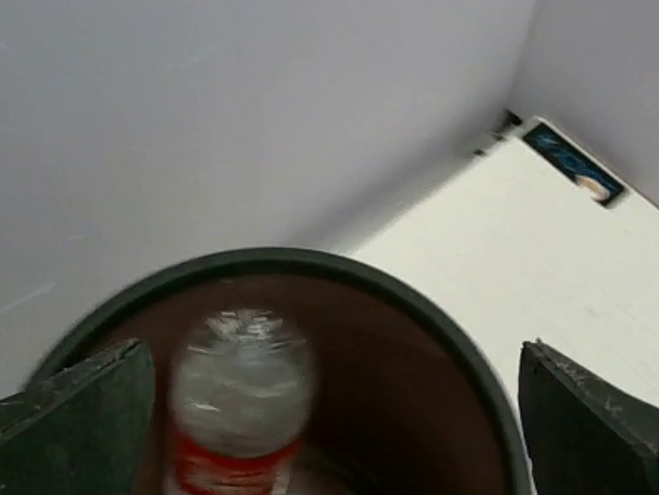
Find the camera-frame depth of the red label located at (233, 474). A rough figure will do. Looks like 28 cm.
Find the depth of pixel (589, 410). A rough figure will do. Looks like 10 cm.
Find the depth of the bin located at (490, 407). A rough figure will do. Looks like 25 cm.
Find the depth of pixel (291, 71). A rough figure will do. Looks like 41 cm.
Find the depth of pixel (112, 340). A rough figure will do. Looks like 26 cm.
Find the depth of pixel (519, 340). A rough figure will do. Looks like 52 cm.
